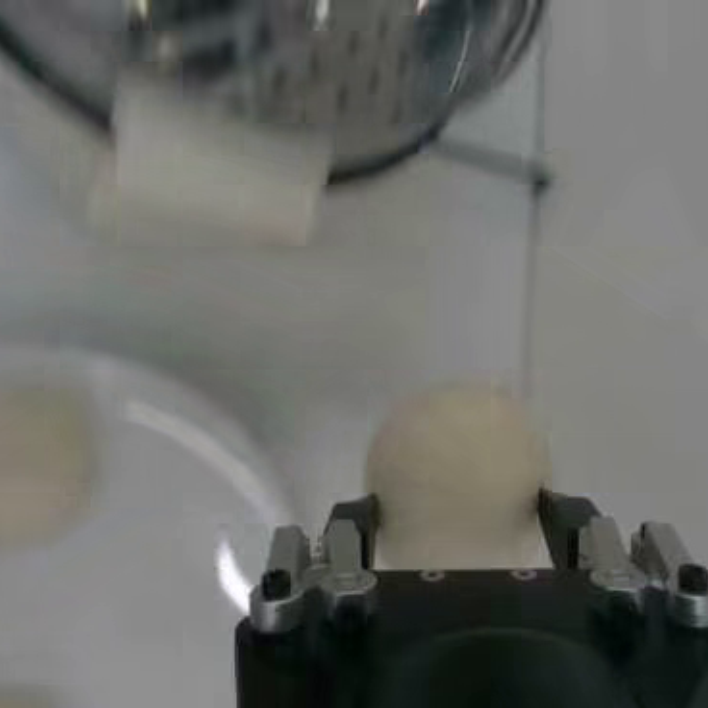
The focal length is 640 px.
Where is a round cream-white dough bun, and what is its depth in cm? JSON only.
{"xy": [456, 468], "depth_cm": 23.2}
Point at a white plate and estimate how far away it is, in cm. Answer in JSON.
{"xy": [97, 616], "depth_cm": 37.5}
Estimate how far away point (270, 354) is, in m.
0.450
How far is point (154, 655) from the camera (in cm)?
38.7
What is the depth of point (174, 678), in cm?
39.0
